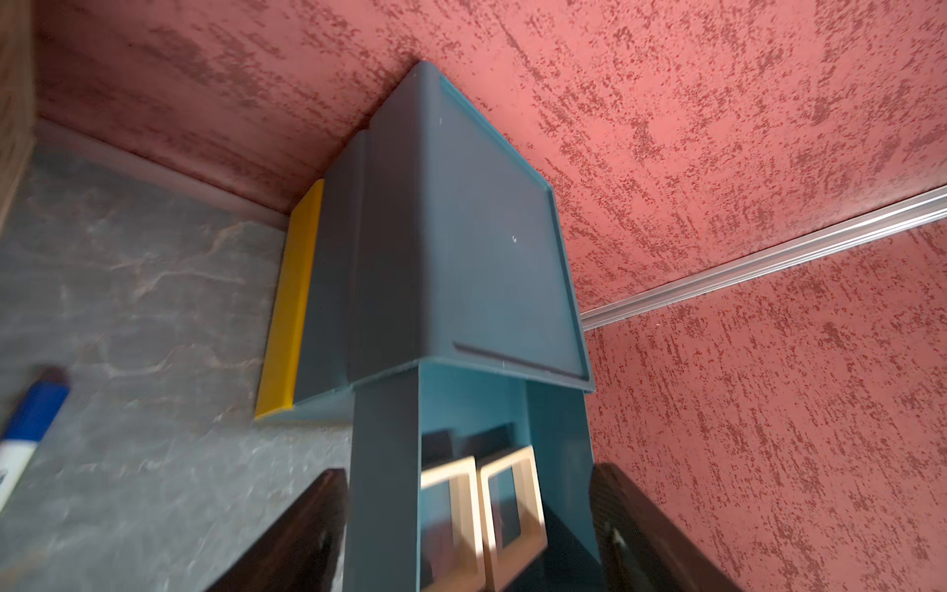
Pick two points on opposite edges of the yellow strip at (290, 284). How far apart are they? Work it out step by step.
Actual span ≈ 19.6 cm
Edge pixels: (273, 413), (303, 196)
Span in the image = √((303 − 273)² + (413 − 196)²) = 219 px
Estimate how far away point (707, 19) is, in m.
0.24
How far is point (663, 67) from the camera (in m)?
0.27
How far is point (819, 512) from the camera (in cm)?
51.7
